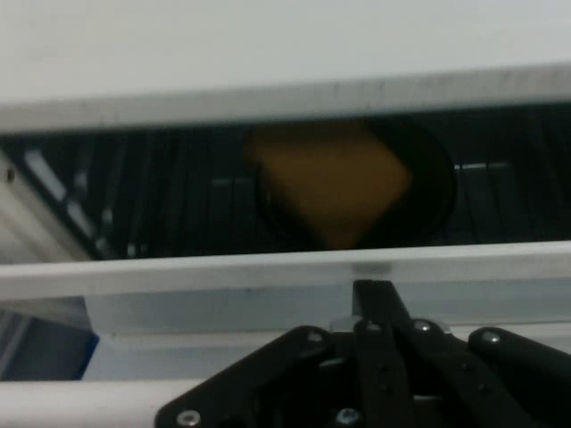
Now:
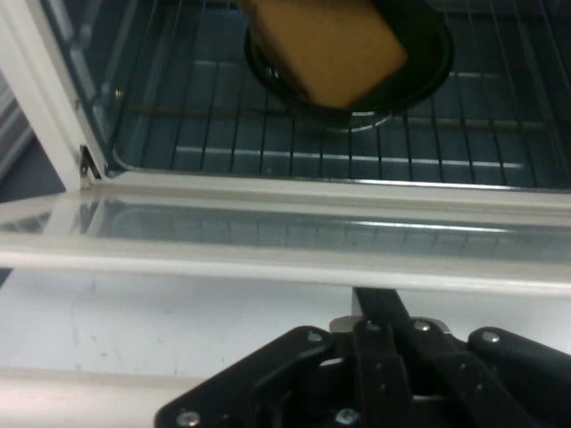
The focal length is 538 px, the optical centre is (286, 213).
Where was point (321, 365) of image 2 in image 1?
moved
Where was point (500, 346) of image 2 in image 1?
on the gripper
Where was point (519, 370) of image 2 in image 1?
on the gripper
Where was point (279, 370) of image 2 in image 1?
on the gripper
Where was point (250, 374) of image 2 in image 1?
on the gripper
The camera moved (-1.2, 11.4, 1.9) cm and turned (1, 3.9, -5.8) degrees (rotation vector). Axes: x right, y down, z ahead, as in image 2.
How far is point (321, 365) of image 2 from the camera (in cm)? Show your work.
Match in image 1: it moved, so can't triangulate
Depth by eye ≈ 12.8 cm
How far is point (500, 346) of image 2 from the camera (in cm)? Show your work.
Match in image 1: it moves with the camera, so can't triangulate
Depth by eye ≈ 13.1 cm
